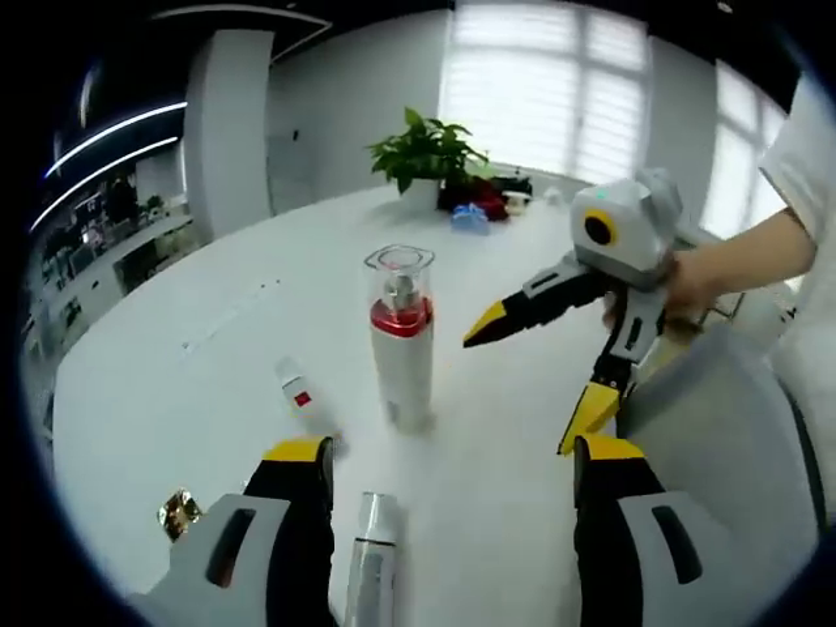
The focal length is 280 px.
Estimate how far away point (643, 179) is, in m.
0.139
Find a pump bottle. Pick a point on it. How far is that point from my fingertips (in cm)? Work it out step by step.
Where the fingertips would meet: pixel (439, 428), depth ~ 12.4 cm
Pump bottle: pixel (401, 338), depth ~ 18.0 cm
Forward = object depth - fingertip depth = 18.0 - 12.4 = 5.6 cm
Right of the fingertips ~ -2.6 cm
Down from the fingertips ~ -3.9 cm
Total distance = sqrt(forward**2 + right**2 + down**2) = sqrt(5.6**2 + (-2.6)**2 + (-3.9)**2) = 7.3 cm
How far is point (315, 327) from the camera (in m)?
0.369
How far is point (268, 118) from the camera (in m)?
2.091
